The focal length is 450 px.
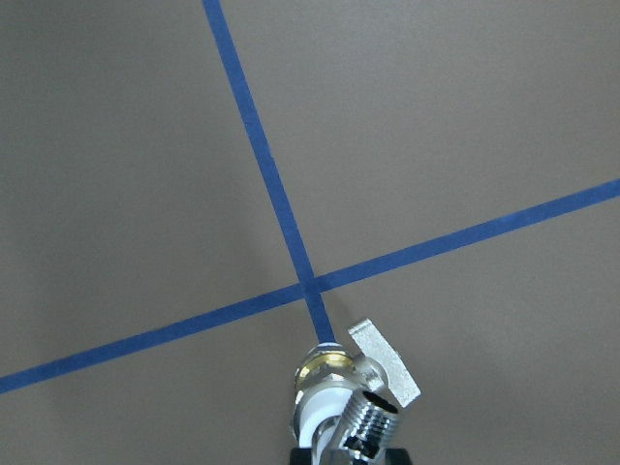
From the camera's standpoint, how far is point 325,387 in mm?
207

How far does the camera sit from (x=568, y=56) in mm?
263

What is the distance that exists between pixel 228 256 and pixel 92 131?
4.42 inches

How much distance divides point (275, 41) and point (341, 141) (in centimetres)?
7.2

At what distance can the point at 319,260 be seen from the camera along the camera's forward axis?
10.68 inches

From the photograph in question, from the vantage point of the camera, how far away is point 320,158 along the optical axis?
0.882ft

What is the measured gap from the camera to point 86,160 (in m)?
0.273

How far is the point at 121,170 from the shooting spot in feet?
0.894

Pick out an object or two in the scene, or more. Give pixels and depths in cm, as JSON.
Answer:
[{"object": "pipe", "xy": [374, 423], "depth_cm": 15.9}, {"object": "blue tape crossing", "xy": [310, 283], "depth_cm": 27.2}, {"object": "PPR valve", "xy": [329, 384], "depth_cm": 20.9}]

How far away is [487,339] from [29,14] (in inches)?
13.44

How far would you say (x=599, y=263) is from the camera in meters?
0.266

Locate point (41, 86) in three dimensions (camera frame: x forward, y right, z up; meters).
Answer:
(0.272, -0.164, 0.088)

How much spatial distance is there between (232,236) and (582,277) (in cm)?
21.2

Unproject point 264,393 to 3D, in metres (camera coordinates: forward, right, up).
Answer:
(0.275, -0.028, -0.100)

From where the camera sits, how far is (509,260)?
0.268m
